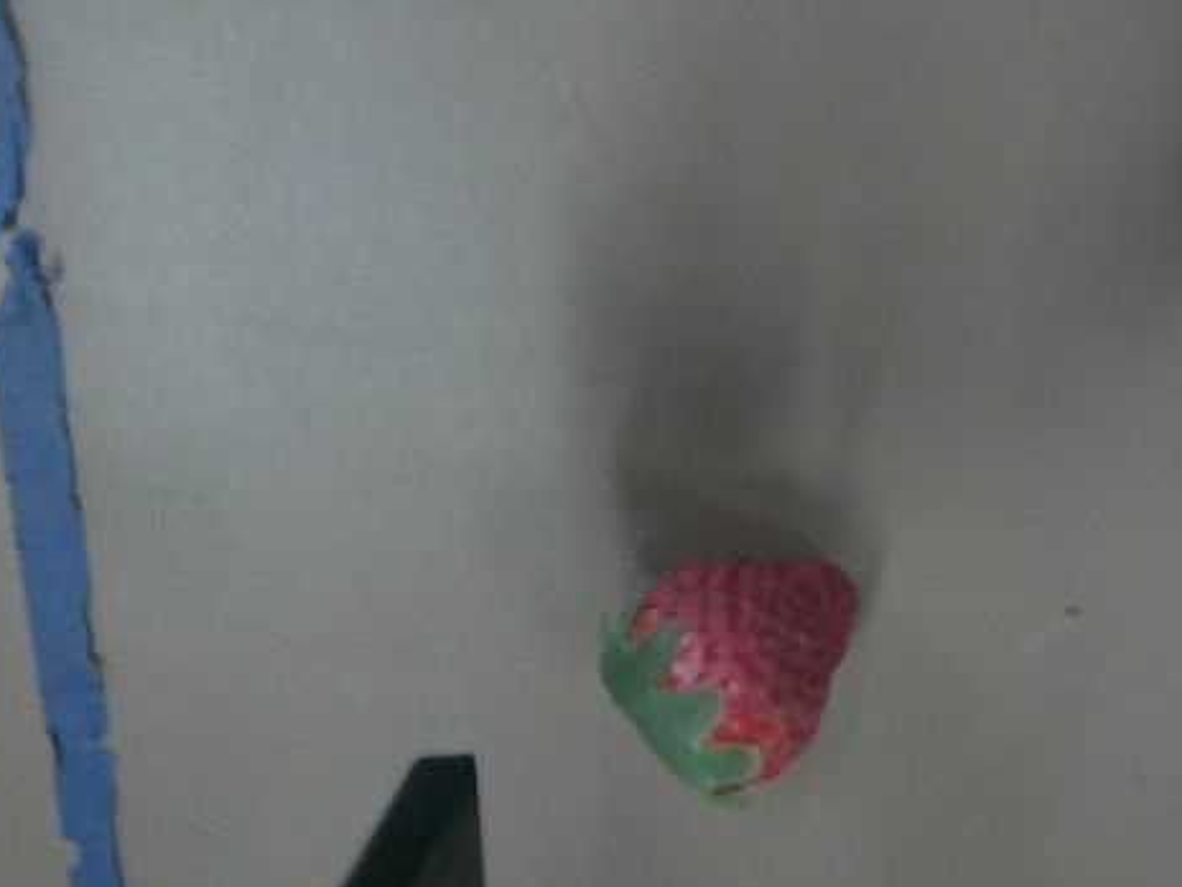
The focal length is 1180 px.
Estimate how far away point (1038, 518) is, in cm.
17.4
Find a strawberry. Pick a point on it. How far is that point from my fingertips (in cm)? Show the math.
Where the fingertips would meet: pixel (831, 777), depth ≈ 16.0 cm
Strawberry: pixel (724, 653), depth ≈ 15.3 cm
Forward = object depth − fingertip depth = 15.3 − 16.0 = -0.7 cm
Right of the fingertips ≈ -1.4 cm
Down from the fingertips ≈ -1.9 cm
Distance = √(forward² + right² + down²) = √((-0.7)² + (-1.4)² + (-1.9)²) = 2.5 cm
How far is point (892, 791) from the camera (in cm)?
19.6
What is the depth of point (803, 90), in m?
0.146
